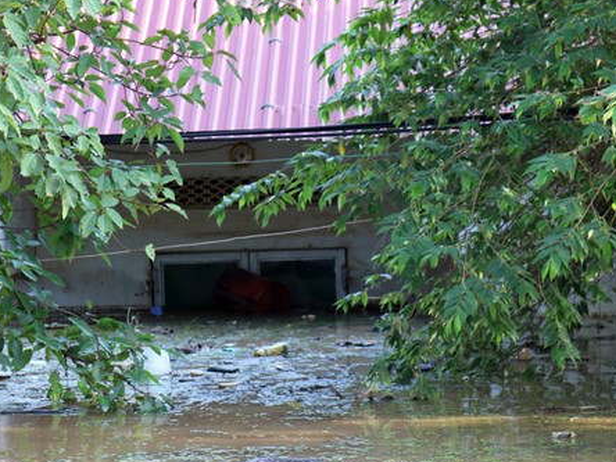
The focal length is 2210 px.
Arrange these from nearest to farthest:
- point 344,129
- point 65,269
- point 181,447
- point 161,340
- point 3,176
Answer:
point 3,176
point 181,447
point 344,129
point 161,340
point 65,269

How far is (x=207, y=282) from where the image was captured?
2734cm

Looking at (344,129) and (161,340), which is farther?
(161,340)

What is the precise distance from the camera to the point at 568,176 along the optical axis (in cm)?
1171

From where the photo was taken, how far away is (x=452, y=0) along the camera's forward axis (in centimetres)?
1401

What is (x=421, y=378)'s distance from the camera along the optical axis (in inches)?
525

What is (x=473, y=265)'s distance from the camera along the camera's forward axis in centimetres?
1174

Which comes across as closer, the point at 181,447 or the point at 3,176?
the point at 3,176

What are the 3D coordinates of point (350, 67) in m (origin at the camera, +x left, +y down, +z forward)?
(-0.27, -1.06, 14.38)

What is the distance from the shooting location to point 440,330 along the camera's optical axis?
480 inches

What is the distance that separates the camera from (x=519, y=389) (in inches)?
590

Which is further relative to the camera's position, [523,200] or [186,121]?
[186,121]

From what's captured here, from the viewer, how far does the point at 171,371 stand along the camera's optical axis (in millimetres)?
17383

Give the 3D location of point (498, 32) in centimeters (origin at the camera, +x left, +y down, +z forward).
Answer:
(-116, -121, 1348)

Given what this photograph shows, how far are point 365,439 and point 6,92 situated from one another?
3623 mm

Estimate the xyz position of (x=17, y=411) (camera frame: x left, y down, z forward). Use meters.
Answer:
(1.84, 1.14, 14.02)

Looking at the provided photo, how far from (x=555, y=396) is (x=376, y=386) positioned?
120 centimetres

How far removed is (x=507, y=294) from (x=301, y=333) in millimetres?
10837

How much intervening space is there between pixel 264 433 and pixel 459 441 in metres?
1.27

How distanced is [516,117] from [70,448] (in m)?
2.90

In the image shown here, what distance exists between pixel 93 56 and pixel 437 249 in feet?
6.55

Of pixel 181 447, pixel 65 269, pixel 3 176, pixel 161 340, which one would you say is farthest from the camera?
pixel 65 269

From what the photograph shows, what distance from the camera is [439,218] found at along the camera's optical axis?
11.7 meters
